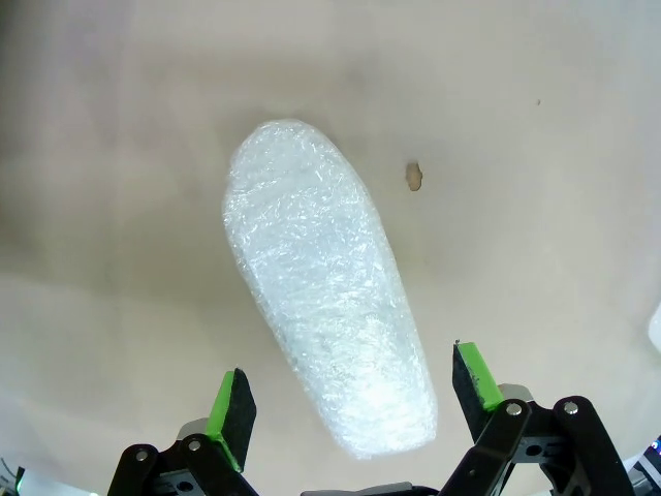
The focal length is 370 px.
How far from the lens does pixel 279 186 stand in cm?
12.5

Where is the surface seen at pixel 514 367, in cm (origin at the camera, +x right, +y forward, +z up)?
(15.3, 27.2, -9.5)

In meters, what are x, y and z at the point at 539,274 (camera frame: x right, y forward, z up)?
(0.152, 0.241, -0.016)

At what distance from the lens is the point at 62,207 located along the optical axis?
18.8 cm

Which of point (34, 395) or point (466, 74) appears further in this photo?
point (34, 395)

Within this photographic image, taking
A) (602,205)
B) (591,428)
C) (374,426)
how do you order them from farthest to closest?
(602,205), (374,426), (591,428)

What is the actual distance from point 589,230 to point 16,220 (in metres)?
0.408

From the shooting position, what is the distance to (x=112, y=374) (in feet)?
0.769

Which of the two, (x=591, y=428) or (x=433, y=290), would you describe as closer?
(x=591, y=428)

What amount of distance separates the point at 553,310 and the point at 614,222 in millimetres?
88

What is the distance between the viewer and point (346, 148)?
0.197m

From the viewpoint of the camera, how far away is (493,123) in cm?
20.0

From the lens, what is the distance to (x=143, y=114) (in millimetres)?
177

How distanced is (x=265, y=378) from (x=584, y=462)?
0.212 metres

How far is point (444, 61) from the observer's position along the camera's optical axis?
0.184 metres

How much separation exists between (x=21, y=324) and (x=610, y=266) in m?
0.474

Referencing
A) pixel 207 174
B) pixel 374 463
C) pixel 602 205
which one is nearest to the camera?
pixel 207 174

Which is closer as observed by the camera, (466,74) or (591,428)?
(591,428)

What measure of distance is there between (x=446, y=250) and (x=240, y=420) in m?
0.162

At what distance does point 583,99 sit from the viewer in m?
0.198

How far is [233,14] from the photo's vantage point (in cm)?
16.5

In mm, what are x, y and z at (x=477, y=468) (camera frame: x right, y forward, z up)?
(36, 74, -52)

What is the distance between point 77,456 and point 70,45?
35.2 centimetres
